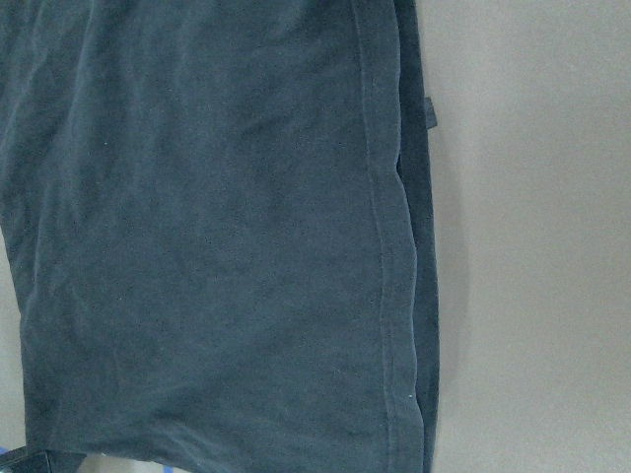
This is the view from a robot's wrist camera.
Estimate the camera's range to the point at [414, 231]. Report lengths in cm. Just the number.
25.3
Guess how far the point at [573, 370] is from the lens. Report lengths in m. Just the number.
0.238
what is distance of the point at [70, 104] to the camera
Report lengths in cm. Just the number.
33.7
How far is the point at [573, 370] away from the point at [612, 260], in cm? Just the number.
6.1
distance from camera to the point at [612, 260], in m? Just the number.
0.223
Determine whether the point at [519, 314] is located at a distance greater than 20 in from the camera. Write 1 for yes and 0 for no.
0
